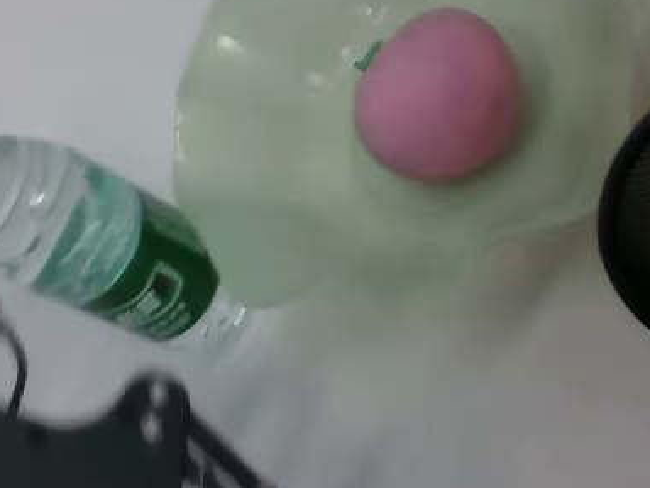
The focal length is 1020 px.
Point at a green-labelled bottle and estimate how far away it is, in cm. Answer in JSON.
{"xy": [83, 241], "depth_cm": 39.2}
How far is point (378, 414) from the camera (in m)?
0.406
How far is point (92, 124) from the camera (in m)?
0.587
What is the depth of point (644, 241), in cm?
28.6
